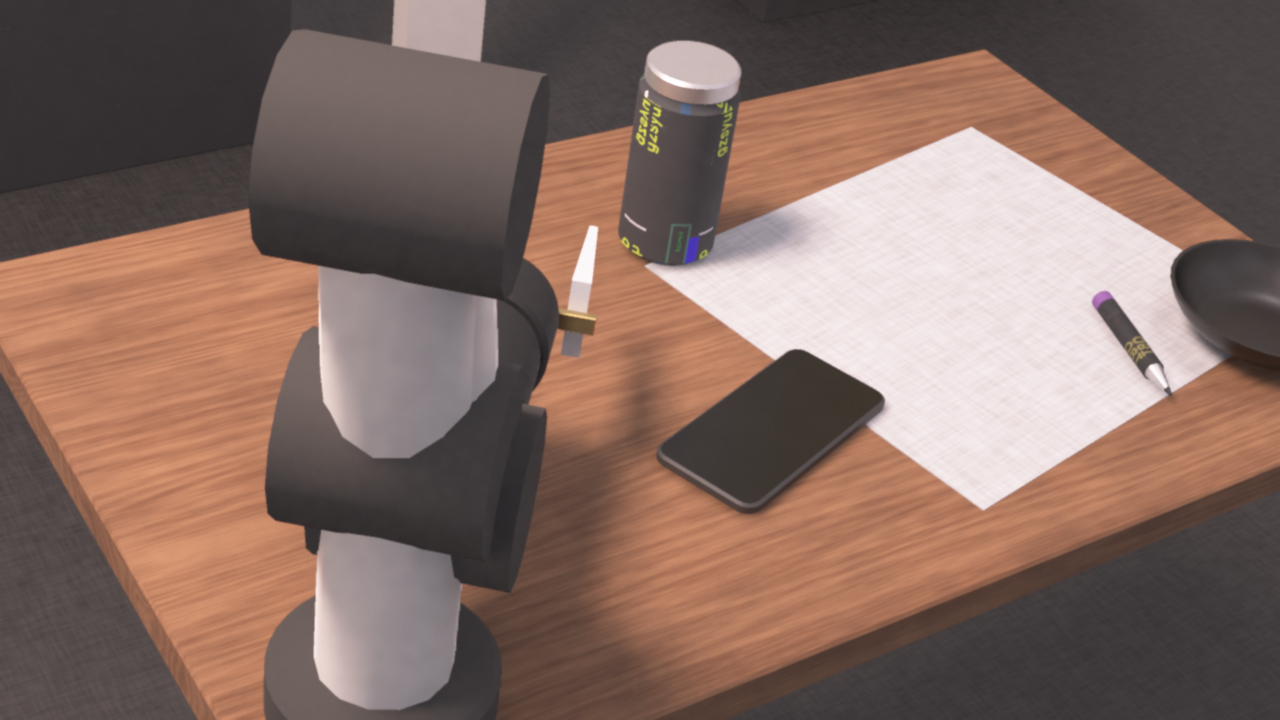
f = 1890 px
the marker near x=1131, y=339 depth value: 1.27 m
nearest to cam (the point at x=561, y=46|the point at x=683, y=440): the point at x=683, y=440
the jar near x=679, y=152 z-depth: 1.23 m
depth of the phone near x=770, y=430: 1.15 m
